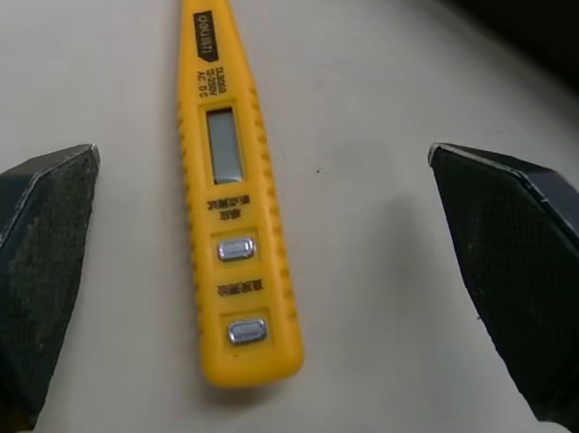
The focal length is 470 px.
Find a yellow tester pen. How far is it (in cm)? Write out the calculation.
Pixel: (225, 162)
Endpoints: (181, 149), (264, 135)
Apparent size = √((264 − 181)² + (149 − 135)²) = 84 px
Real size ≈ 1.8 cm
Depth = focal length × real size / apparent size = 470 × 1.8 / 84 = 10.1 cm
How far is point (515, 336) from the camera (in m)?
0.071
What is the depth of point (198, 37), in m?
0.111
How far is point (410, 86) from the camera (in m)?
0.122
